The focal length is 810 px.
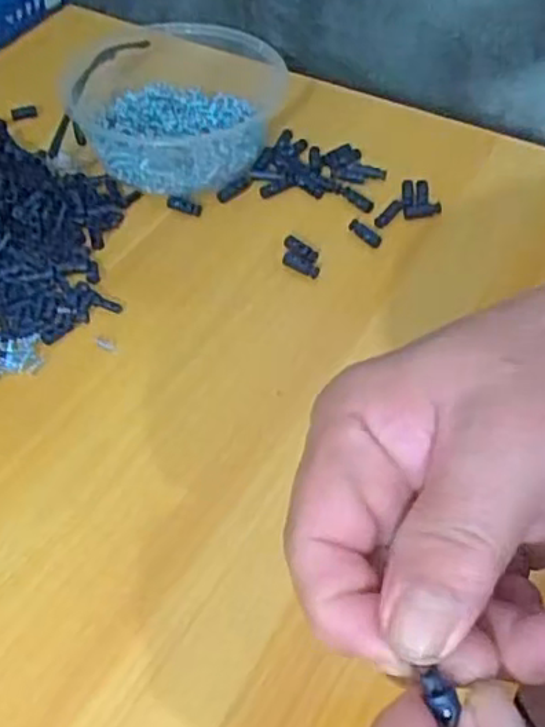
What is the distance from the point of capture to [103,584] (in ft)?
1.134

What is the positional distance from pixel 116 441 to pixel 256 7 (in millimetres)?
732

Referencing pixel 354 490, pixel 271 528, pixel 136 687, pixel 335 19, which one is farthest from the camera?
pixel 335 19

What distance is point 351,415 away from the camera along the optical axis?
0.686 ft

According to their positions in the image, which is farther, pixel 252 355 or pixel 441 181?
pixel 441 181

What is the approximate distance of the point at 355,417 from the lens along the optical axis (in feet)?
0.684

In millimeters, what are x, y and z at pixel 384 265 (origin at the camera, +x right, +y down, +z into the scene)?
(67, -58, 488)

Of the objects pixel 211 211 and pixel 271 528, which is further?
pixel 211 211

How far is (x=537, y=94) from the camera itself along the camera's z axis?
36.12 inches

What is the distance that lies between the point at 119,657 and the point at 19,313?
0.208m

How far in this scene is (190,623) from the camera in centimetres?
33.3

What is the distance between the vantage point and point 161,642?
32.7 cm

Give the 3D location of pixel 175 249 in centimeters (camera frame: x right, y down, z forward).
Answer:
(-5.9, -6.8, 49.2)

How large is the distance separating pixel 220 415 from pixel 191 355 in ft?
0.149

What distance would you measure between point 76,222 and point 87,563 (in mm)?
230

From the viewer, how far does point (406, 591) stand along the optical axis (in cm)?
18.7

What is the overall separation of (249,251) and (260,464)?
0.154 m

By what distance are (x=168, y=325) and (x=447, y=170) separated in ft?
0.700

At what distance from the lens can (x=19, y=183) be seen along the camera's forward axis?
50.3cm

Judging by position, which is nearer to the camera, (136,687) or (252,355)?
(136,687)

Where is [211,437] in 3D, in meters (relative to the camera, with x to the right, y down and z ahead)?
(-0.031, 0.037, 0.402)

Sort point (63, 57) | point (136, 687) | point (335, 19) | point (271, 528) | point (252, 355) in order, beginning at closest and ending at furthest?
point (136, 687), point (271, 528), point (252, 355), point (63, 57), point (335, 19)

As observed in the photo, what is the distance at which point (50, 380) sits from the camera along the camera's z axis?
0.421m
